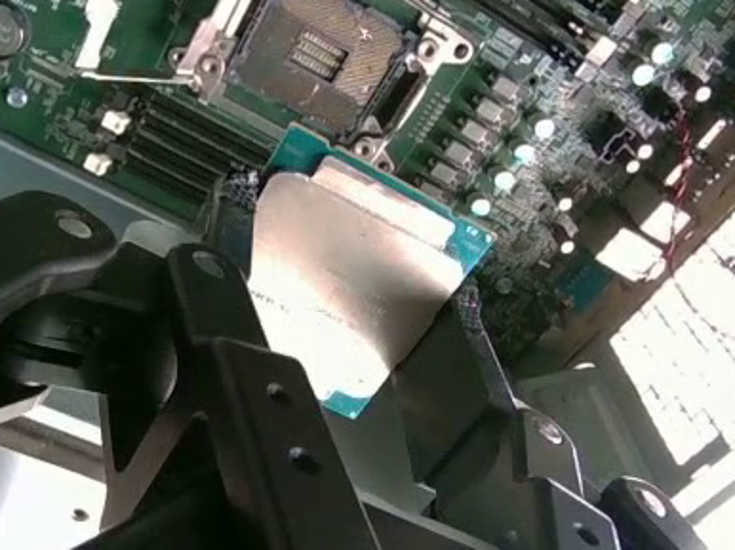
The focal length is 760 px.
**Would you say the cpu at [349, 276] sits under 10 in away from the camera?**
Yes

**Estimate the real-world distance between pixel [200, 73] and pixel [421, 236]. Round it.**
7 in

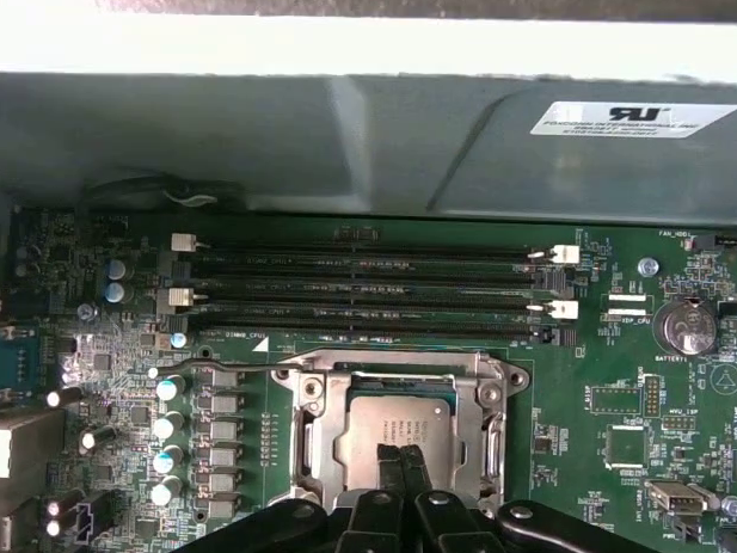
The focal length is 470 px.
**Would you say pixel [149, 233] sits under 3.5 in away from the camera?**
No

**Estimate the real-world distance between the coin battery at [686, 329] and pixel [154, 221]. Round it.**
9 in

